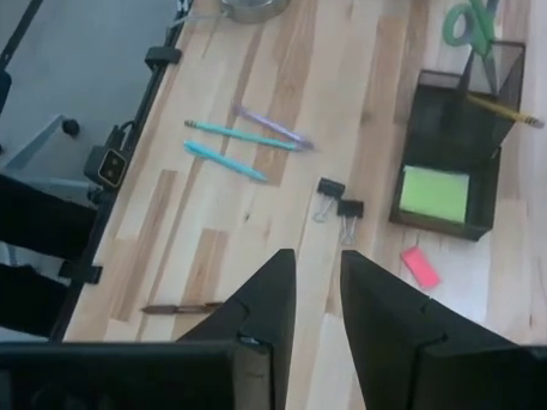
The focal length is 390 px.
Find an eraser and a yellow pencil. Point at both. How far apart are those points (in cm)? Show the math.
Eraser: pixel (414, 258), depth: about 45.7 cm
Yellow pencil: pixel (502, 110), depth: about 41.1 cm
Gap in the image plane: about 18.3 cm
Depth gap = 45.7 - 41.1 = 4.6 cm
Straight-line distance = sqrt(gap in the image plane^2 + depth gap^2) = sqrt(18.3^2 + 4.6^2) = 18.9 cm
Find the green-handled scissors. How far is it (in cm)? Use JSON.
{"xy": [478, 13], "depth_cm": 39.0}
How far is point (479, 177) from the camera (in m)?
0.471
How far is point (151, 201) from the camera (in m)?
0.545
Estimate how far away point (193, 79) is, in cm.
61.0
